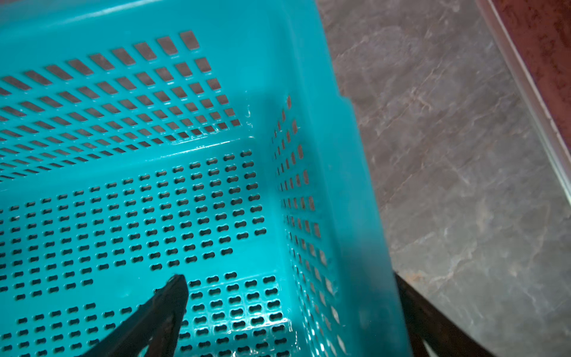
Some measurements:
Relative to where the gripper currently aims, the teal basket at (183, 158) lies 0.087 meters left and 0.022 meters up.
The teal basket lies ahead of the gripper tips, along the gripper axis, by 0.098 meters.
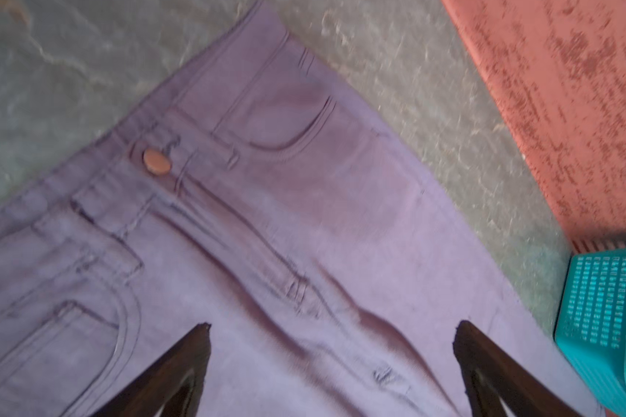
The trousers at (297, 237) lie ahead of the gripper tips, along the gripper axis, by 0.126 meters.
